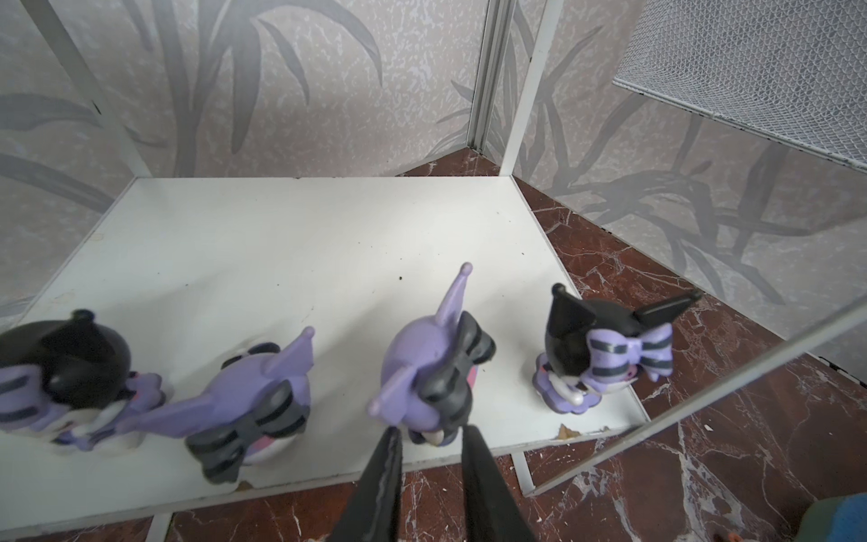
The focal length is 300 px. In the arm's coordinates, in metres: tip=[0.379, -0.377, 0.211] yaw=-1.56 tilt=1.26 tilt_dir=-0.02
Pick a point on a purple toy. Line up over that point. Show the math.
Purple toy: at (431, 371)
Spot straight below the gripper: (429, 445)
Error right in the picture ≈ -0.001 m
Error up in the picture ≈ 0.013 m
Picture right, in the arm's axes = (cos(yaw), sin(yaw)) = (cos(-1.56), sin(-1.56)) = (0.011, -1.000)
Picture up, in the arm's axes = (-sin(yaw), cos(yaw)) = (1.000, 0.011)
Move = error right * picture right + error up * picture up = -0.001 * (0.011, -1.000) + 0.013 * (1.000, 0.011) = (0.013, 0.001) m
New position = tip + move = (0.379, -0.377) + (0.013, 0.001) = (0.392, -0.376) m
Distance to move = sqrt(0.013^2 + 0.001^2) = 0.013 m
Lined up to begin with (within 0.02 m)? 0.013 < 0.02, so yes
